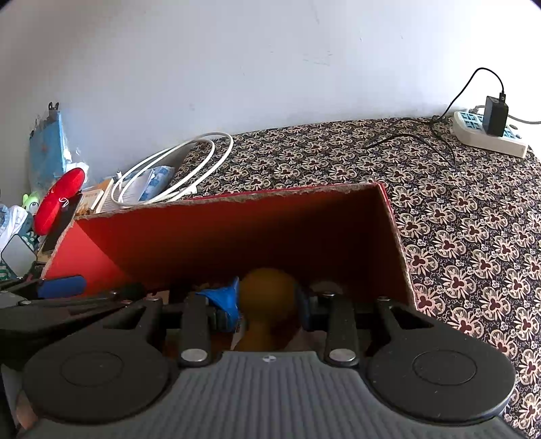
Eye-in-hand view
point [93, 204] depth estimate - 46.4 cm
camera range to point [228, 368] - 5.2 cm
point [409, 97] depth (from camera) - 42.4 cm
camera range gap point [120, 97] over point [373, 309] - 39.8 cm
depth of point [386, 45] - 35.7 cm
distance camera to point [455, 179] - 30.6 cm
